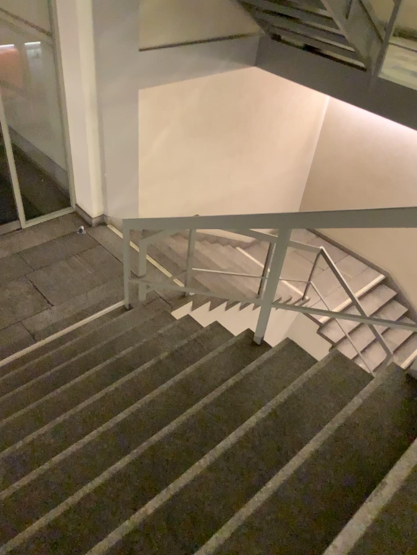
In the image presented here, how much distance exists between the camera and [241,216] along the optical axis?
8.43 feet

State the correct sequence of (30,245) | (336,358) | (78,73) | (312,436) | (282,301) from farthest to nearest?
(30,245) > (78,73) > (282,301) > (336,358) > (312,436)

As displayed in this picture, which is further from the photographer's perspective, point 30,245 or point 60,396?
point 30,245

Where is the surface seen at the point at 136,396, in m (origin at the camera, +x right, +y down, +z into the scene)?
(-0.40, 0.71, 2.61)

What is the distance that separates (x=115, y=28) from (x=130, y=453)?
3.66 m

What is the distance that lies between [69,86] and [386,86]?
3.10 meters

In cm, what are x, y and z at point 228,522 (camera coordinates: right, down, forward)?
(7, 86, 158)

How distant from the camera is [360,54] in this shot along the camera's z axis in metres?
4.33

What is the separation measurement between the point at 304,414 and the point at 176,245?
103 inches

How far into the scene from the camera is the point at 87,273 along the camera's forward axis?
15.2 feet

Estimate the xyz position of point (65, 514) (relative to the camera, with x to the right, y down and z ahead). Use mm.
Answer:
(-576, 980, 1852)

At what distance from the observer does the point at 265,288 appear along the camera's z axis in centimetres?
249

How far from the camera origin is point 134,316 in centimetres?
388

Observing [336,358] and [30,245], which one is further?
[30,245]

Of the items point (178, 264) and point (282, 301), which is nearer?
point (282, 301)

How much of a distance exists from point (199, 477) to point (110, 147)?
3.83m

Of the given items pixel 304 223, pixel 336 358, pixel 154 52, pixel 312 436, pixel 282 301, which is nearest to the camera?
pixel 312 436

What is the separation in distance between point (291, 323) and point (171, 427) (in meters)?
0.89

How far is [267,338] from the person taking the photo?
263cm

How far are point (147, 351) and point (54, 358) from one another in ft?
2.59

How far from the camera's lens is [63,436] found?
7.91ft

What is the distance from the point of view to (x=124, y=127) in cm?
473

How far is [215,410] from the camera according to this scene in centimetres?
231
